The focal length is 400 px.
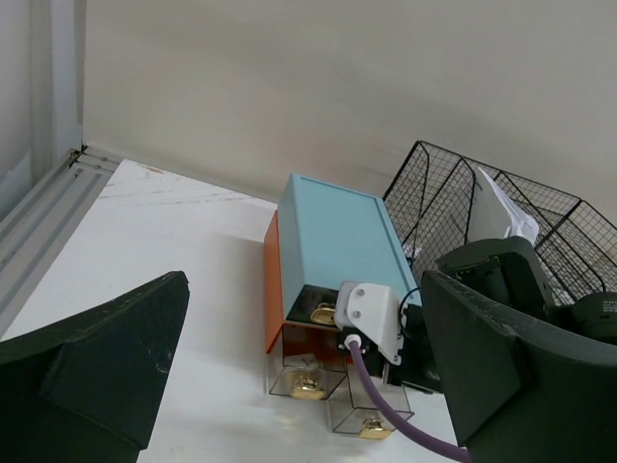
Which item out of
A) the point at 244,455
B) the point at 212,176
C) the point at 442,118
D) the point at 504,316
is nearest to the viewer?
the point at 504,316

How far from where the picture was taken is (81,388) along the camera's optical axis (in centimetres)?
8.4

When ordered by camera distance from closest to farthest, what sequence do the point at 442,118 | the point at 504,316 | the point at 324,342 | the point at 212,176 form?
the point at 504,316, the point at 324,342, the point at 442,118, the point at 212,176

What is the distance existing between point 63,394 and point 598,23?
827mm

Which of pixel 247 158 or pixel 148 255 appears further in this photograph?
pixel 247 158

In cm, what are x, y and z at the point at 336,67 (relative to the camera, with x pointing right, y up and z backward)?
(4.6, 27.3, -65.7)

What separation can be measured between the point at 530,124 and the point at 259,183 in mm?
526

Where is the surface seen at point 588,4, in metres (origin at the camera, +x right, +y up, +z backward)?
(0.433, 0.352, -0.602)

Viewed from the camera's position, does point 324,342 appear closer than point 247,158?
Yes

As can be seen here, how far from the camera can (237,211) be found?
0.73 m

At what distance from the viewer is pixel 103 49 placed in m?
0.64

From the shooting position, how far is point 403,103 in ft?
2.29

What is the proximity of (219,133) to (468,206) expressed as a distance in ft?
1.48

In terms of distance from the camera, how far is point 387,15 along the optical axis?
1.999 ft

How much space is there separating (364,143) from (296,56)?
0.653 feet

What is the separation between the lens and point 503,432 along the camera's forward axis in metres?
0.08

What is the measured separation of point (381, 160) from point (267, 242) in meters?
0.28

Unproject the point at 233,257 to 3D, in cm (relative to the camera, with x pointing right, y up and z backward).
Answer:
(-12.1, -4.1, -64.0)

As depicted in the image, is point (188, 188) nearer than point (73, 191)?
No

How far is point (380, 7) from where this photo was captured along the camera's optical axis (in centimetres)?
60.2

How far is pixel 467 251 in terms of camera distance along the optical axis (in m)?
0.32

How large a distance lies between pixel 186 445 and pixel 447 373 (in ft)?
1.25

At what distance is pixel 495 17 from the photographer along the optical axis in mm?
612
